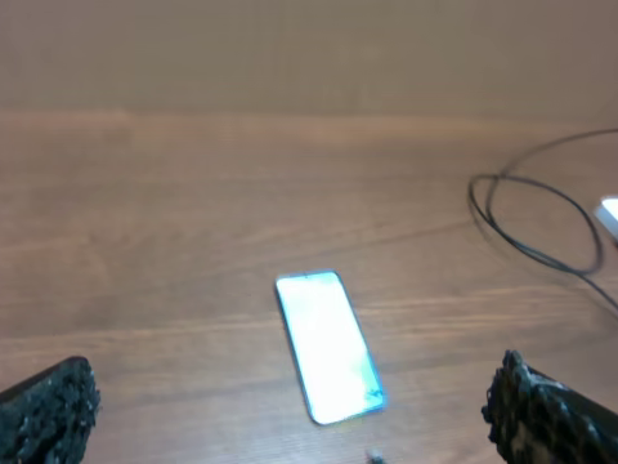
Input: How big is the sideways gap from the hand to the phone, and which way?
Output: 3.2 centimetres to the right.
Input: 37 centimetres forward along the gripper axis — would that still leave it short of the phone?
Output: No.
